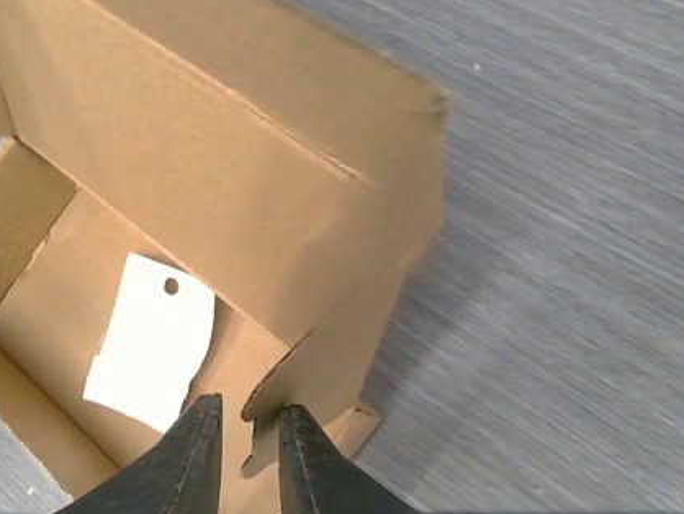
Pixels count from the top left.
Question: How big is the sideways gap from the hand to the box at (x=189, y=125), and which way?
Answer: 0.6 inches to the left.

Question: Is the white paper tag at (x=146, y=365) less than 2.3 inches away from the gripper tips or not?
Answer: No.

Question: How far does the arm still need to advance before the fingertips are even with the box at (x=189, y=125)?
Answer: 2.5 inches.

